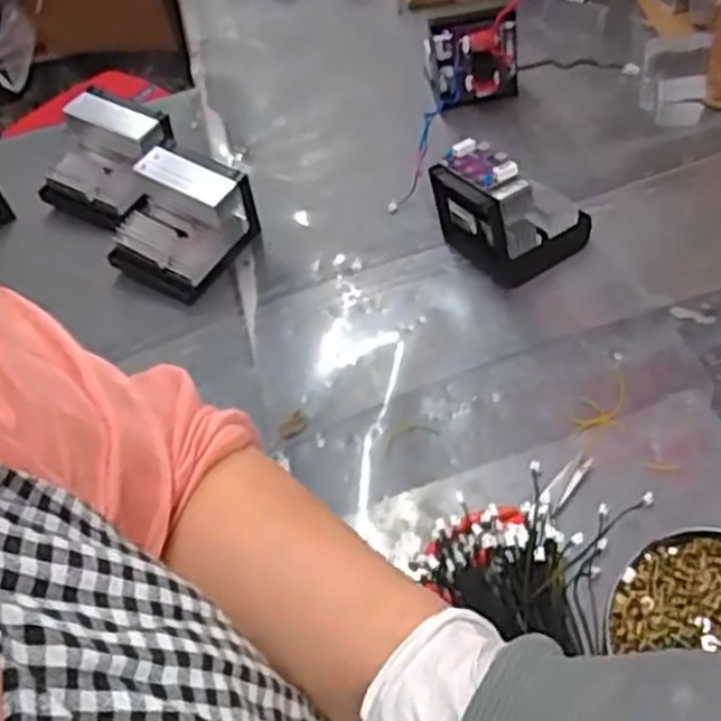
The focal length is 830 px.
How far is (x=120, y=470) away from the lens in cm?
30.8

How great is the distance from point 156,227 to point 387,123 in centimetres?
27.9

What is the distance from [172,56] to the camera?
1.896 m

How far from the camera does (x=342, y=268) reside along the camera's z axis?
85.0 cm

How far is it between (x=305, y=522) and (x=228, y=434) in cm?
5.7

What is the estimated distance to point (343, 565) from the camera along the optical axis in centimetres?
31.8

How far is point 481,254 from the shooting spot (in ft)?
2.711

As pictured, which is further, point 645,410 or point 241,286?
point 241,286

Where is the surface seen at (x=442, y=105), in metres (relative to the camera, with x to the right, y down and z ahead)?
(0.103, -0.316, 0.998)

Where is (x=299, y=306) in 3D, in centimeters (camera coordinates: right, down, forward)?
(-5.6, -5.7, 83.6)

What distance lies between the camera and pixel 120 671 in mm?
222

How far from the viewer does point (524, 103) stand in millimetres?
1021

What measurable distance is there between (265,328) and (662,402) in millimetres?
383

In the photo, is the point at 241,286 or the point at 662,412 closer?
the point at 662,412

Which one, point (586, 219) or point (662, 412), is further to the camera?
point (586, 219)

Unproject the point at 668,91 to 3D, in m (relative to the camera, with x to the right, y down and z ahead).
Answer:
(0.379, -0.332, 0.952)

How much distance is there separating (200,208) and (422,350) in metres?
0.268

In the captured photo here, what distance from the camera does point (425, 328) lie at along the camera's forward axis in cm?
79.1

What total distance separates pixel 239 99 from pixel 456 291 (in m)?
0.488

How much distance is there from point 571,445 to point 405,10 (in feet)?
2.542

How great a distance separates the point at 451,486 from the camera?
0.682 metres
